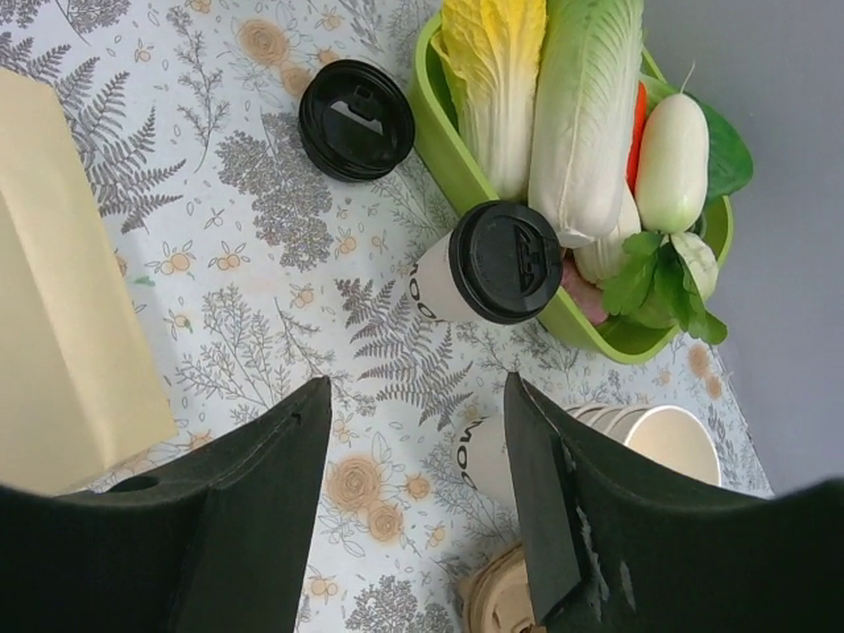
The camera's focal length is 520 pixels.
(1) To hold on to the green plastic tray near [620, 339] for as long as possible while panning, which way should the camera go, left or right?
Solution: right
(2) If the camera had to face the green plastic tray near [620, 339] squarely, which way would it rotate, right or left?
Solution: right
